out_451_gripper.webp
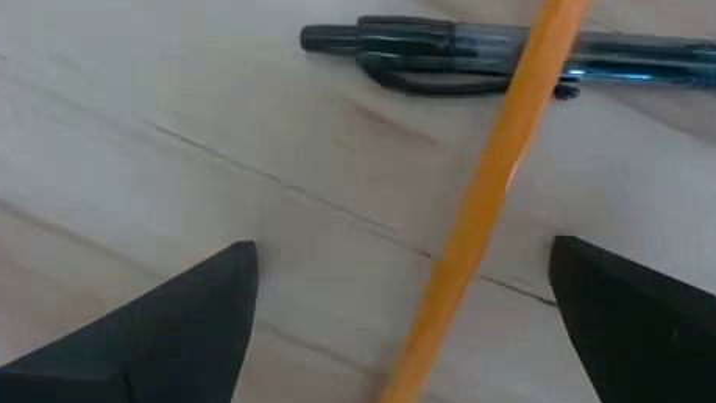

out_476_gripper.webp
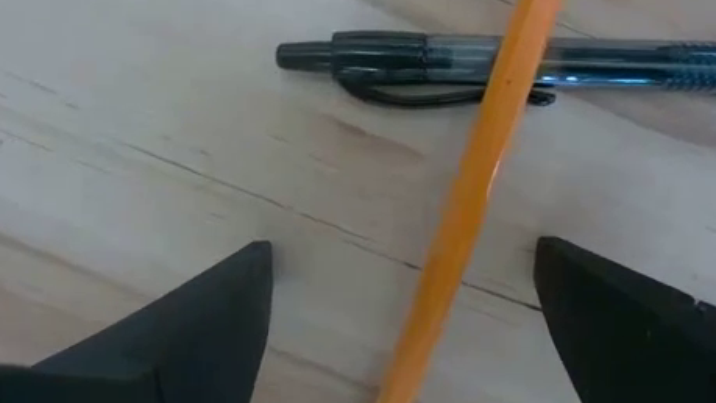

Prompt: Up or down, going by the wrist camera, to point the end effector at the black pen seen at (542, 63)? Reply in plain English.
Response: Seen from the hand camera, aiming at the black pen seen at (542, 63) calls for a shift up.

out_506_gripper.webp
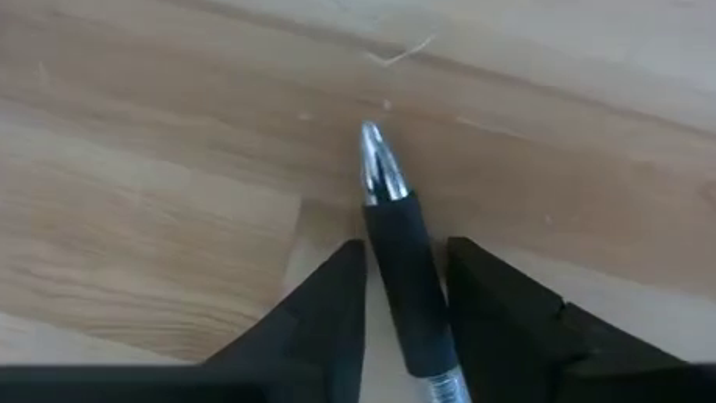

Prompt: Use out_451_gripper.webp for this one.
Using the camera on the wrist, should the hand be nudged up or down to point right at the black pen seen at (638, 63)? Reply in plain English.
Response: In the gripper's camera frame, the direction toward the black pen seen at (638, 63) is up.

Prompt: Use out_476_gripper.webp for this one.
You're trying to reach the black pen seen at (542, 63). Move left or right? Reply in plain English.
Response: With the gripper as reference, the black pen seen at (542, 63) sits to the right.

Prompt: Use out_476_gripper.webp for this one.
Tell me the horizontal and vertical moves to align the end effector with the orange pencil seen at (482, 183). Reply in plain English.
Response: The sideways and vertical offset from the gripper's axis to the orange pencil seen at (482, 183) is 1 centimeter to the right and 2 centimeters up.

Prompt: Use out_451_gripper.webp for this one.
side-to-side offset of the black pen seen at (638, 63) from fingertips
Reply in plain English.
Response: I need to move sideways to line up with the black pen seen at (638, 63), and the move is 4 centimeters to the right.

